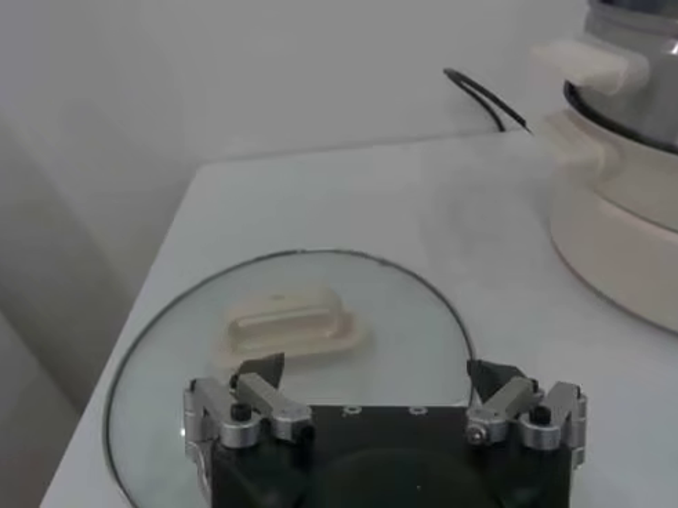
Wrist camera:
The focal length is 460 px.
Operator: Please report the distance between the lens and the spot at column 152, row 258. [inches]
Robot: 29.2
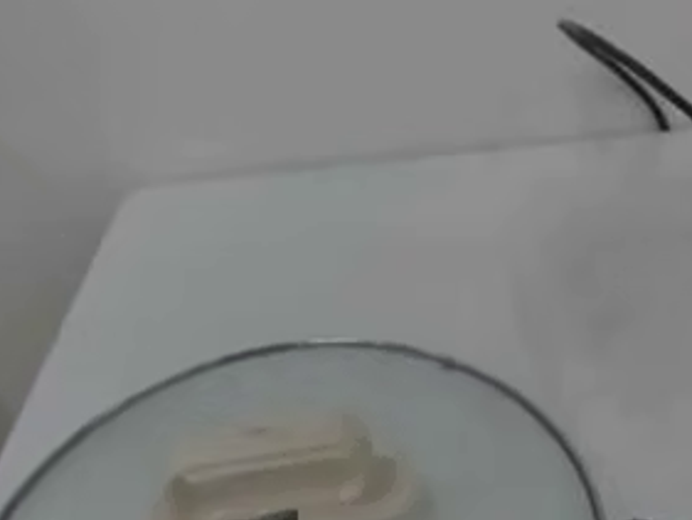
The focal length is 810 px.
Operator: Please report the distance between the lens and the spot at column 535, row 311. [inches]
Robot: 19.2
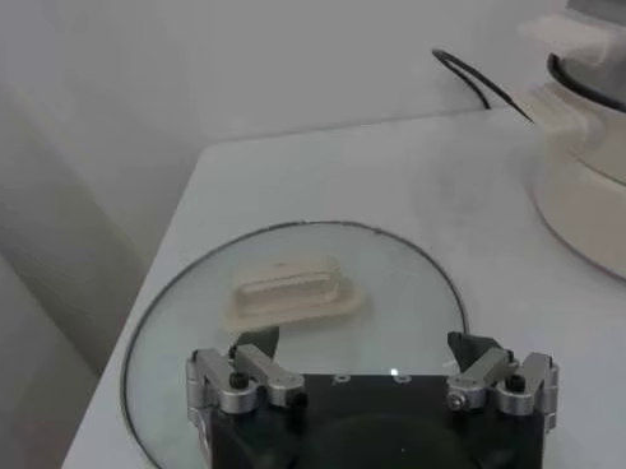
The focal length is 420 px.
Operator: Please report the distance between the lens and the spot at column 551, row 31. [inches]
Robot: 11.7
